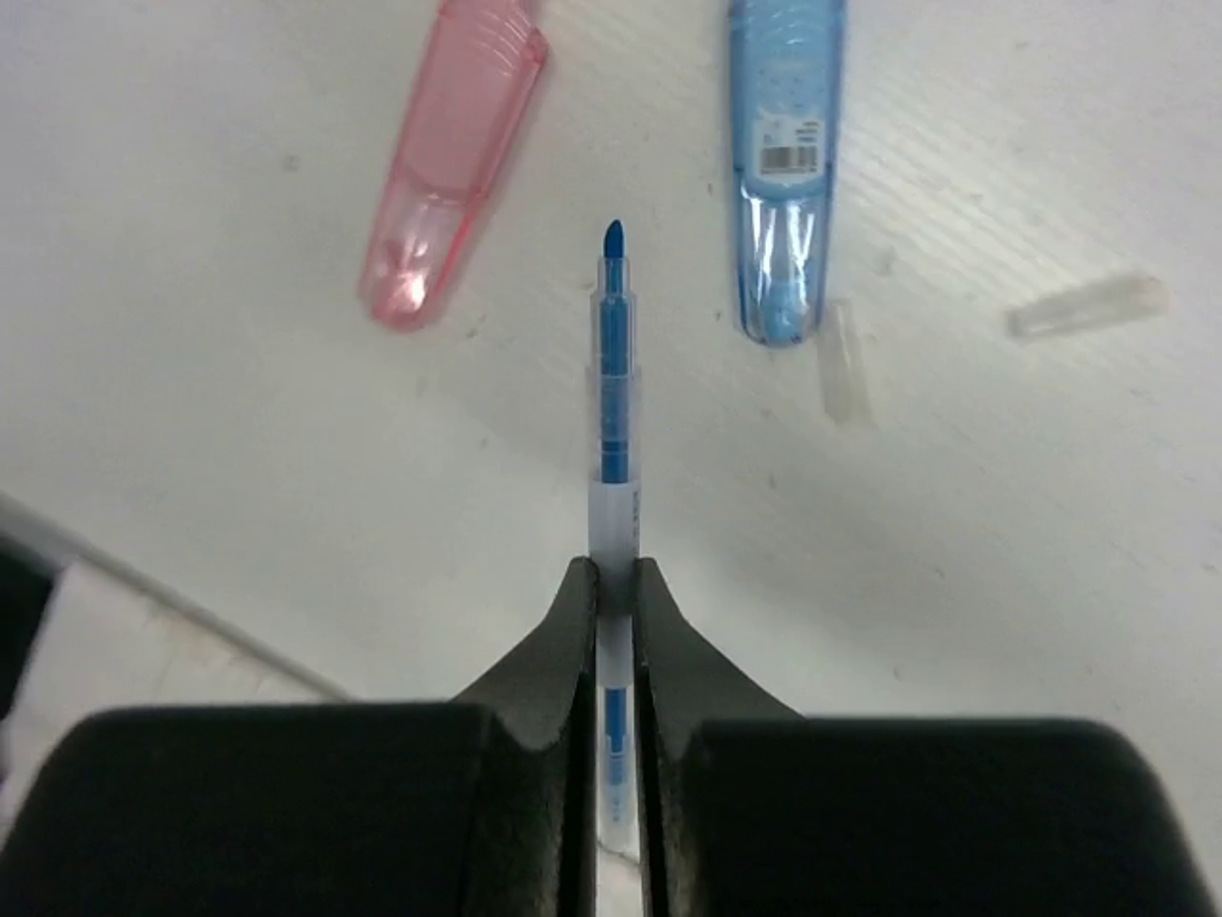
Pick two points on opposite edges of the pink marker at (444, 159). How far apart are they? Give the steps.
Physical size ≈ 2.6 cm
Edges: (397, 141), (497, 179)
Size in the image = √((497 − 397)² + (179 − 141)²) = 107 px
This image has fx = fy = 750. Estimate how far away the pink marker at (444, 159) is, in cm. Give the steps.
Depth = focal length × physical size ÷ size in the image = 750 × 2.6 ÷ 107 = 18.2 cm
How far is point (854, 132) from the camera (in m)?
0.186
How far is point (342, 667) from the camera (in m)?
0.250
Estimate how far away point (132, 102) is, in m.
0.197
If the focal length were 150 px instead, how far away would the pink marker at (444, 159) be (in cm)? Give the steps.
Depth = focal length × physical size ÷ size in the image = 150 × 2.6 ÷ 107 = 3.6 cm
